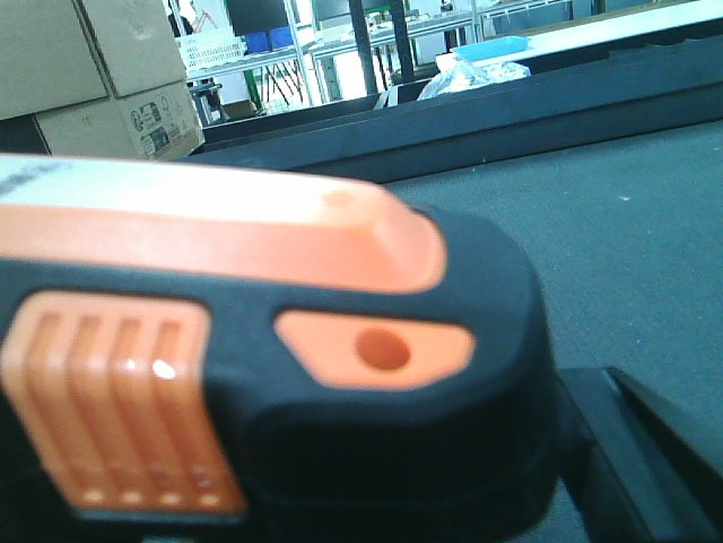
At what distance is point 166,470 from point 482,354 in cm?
3.9

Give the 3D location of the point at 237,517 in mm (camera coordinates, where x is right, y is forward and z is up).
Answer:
(-15, 68, -32)

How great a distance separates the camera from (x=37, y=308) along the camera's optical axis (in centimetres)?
6.4

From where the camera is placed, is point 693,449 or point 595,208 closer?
point 693,449

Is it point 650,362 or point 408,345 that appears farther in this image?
point 650,362

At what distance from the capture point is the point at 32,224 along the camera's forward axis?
0.236 feet

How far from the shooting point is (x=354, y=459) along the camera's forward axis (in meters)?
0.061

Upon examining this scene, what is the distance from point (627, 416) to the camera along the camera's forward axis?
0.291 ft

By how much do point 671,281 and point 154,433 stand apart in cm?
36.6

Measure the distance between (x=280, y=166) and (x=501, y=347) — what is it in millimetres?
651

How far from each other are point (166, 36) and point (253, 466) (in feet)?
3.159

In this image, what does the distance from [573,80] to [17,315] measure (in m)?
0.648

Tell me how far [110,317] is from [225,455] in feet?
0.067

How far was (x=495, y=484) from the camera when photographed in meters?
0.066

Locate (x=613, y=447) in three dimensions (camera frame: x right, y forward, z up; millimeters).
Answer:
(37, 84, -28)

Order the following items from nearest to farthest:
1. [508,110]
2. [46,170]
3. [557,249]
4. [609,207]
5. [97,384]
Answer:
[97,384] → [46,170] → [557,249] → [609,207] → [508,110]

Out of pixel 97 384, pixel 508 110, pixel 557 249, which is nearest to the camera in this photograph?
pixel 97 384

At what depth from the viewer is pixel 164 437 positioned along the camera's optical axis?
6.3cm

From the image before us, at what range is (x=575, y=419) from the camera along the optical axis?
0.296ft

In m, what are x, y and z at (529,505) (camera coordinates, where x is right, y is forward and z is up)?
(0.021, 0.072, -0.032)

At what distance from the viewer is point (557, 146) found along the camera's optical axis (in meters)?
0.647

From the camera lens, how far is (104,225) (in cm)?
7.3

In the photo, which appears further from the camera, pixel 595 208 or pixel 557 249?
pixel 595 208
